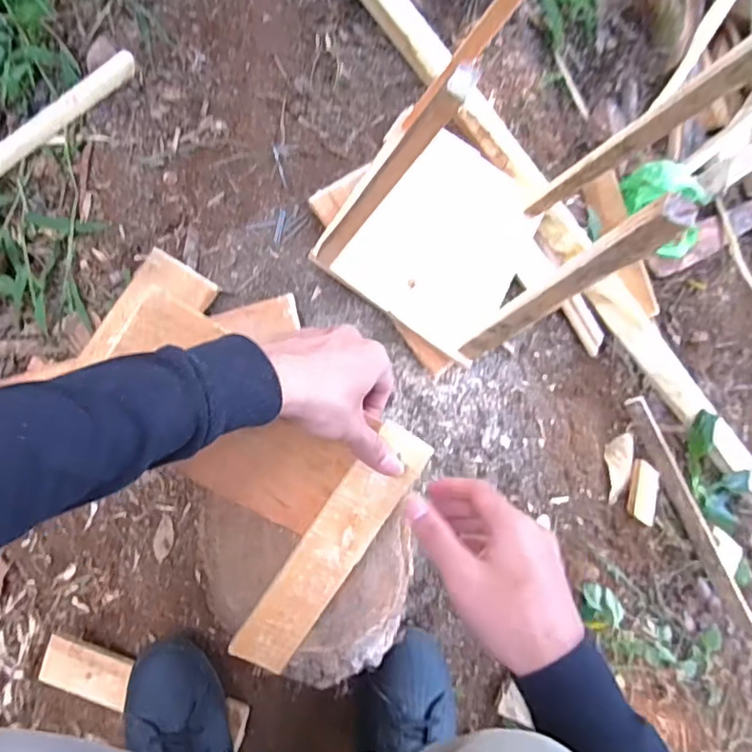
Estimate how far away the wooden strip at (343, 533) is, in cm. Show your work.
Opposite edges: (414, 435), (250, 663)
Real size ≈ 21.4 cm
Size in the image = √((414 − 250)² + (663 − 435)²) = 281 px
Focal length ≈ 590 px
Depth = focal length × real size ÷ size in the image = 590 × 21.4 ÷ 281 = 44.9 cm
